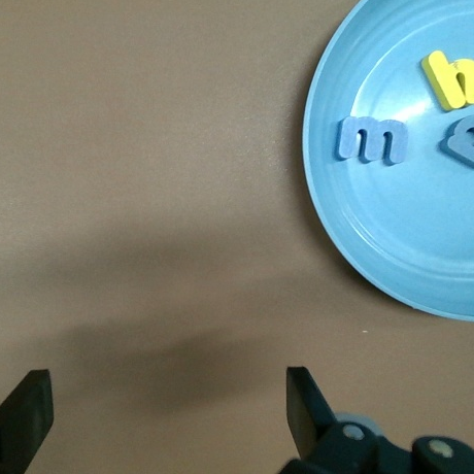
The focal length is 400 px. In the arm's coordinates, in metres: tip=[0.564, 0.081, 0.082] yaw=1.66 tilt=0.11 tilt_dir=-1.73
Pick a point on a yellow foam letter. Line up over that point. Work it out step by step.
Yellow foam letter: pixel (455, 81)
Where the gripper would land: (192, 310)
Gap right in the image ~ 0.148 m
Gap up in the image ~ 0.132 m
Image right, in the arm's axes = (cos(yaw), sin(yaw)) = (cos(1.66), sin(1.66)) = (-0.089, 0.996)
Image up, in the arm's axes = (-sin(yaw), cos(yaw)) = (-0.996, -0.089)
Move = gap right * image right + gap up * image up = 0.148 * (-0.089, 0.996) + 0.132 * (-0.996, -0.089) = (-0.145, 0.136) m
Goal = tip + move = (0.564, 0.081) + (-0.145, 0.136) = (0.419, 0.217) m
Distance to move = sqrt((-0.145)**2 + 0.136**2) = 0.199 m
Lined up to begin with (within 0.02 m)? 0.199 >= 0.02, so no
